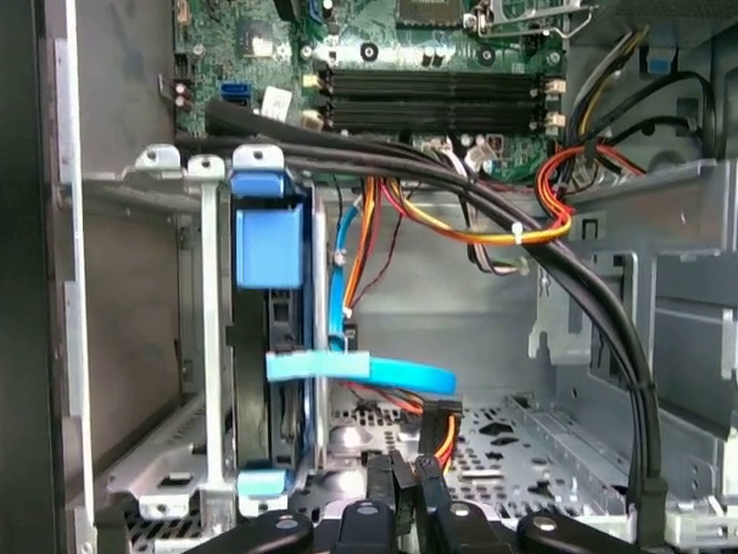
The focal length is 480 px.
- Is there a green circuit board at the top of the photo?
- Yes, a green circuit board can be seen at the top.
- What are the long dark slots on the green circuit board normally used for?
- They are normally used to hold a computer's memory modules.
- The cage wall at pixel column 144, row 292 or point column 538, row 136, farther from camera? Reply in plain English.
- Point column 538, row 136.
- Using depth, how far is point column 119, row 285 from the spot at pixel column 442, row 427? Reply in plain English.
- I get 167 mm.
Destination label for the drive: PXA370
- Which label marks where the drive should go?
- PXA370
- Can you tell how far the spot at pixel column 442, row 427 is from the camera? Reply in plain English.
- It's roughly 192 mm from the lens.
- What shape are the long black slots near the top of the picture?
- They are long, narrow rectangles.
